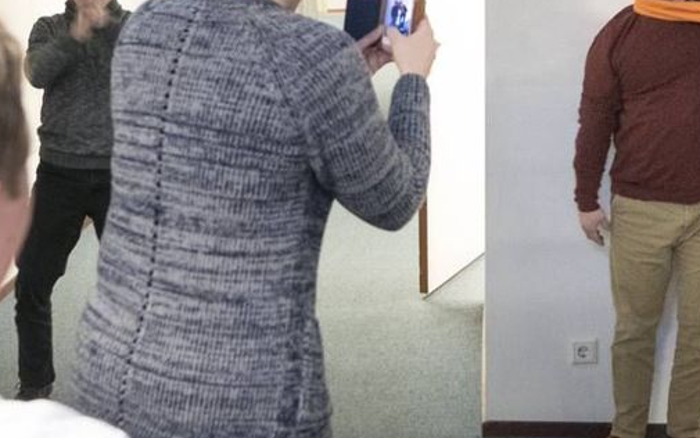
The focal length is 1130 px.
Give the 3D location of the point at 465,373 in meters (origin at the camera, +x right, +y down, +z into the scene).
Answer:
(0.40, 0.53, 3.91)

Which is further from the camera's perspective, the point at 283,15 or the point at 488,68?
the point at 488,68

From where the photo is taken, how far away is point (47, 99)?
11.1 feet

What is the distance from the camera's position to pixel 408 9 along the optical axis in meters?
1.94

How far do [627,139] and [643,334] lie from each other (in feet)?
1.81

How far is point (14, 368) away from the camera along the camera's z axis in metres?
4.00

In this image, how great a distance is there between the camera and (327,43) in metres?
1.47

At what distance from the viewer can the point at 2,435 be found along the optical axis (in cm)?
65

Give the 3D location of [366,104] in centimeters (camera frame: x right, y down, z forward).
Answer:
(2, -15, 148)

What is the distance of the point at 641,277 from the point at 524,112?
578 mm

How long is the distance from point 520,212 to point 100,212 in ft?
4.14

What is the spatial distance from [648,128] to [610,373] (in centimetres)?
84

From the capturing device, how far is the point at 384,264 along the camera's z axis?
5.23 meters

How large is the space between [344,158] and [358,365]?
8.59 ft

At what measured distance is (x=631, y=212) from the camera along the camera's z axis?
9.88 ft

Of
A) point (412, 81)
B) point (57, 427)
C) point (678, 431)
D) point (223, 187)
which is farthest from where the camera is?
point (678, 431)

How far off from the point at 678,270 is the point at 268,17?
6.32 feet

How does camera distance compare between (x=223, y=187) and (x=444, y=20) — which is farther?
(x=444, y=20)

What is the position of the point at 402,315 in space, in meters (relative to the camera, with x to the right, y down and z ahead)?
(0.21, 0.38, 4.53)

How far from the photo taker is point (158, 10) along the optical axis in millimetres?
1523

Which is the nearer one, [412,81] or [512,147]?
[412,81]

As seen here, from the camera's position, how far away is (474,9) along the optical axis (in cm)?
488

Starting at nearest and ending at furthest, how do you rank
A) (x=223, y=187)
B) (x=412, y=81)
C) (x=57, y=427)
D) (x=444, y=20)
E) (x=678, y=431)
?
(x=57, y=427), (x=223, y=187), (x=412, y=81), (x=678, y=431), (x=444, y=20)
